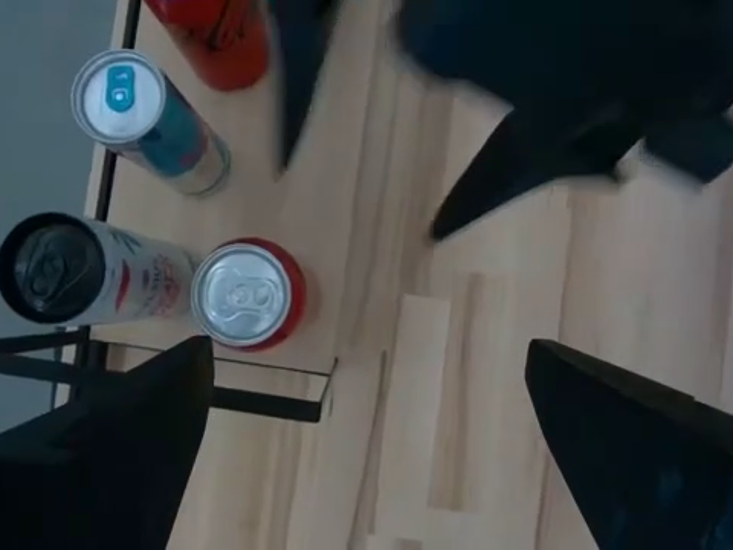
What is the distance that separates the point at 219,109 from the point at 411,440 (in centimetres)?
31.7

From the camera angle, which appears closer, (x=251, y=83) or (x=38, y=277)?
(x=38, y=277)

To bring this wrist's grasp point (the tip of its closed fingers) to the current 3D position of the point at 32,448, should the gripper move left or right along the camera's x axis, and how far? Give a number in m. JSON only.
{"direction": "left", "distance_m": 0.044}

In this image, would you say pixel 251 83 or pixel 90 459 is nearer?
pixel 90 459

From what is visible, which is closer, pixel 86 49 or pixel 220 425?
pixel 220 425

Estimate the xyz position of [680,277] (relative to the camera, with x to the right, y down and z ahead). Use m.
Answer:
(0.266, 0.002, 0.432)

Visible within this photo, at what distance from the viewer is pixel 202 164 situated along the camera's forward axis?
0.331m

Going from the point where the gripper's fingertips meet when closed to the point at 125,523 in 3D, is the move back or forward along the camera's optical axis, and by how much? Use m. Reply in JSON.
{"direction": "back", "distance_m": 0.043}

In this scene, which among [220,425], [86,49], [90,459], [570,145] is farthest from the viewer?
[86,49]

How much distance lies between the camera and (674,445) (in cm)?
7.1

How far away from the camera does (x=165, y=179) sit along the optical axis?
32.8 centimetres

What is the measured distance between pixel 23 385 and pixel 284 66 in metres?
1.415

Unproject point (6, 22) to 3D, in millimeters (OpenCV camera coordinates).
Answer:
(-989, -696, 1298)

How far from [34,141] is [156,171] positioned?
1.266 metres

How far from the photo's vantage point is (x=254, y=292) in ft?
0.862

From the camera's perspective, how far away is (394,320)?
42.8cm

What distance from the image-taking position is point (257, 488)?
41.7 cm

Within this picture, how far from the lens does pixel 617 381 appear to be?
8.6 cm

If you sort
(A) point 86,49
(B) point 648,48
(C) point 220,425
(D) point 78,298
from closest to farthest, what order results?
1. (B) point 648,48
2. (D) point 78,298
3. (C) point 220,425
4. (A) point 86,49

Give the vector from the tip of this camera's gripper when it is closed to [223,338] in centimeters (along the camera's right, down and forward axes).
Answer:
(-8.1, 1.4, 15.2)

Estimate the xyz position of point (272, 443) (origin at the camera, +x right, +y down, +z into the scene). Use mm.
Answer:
(-81, 145, 420)

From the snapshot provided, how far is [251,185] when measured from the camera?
38.9cm

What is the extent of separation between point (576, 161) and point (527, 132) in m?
0.022

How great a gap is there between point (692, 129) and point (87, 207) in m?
0.433

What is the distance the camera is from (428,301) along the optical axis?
429 millimetres

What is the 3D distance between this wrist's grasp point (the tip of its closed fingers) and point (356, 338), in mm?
319

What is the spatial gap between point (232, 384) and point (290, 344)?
83 mm
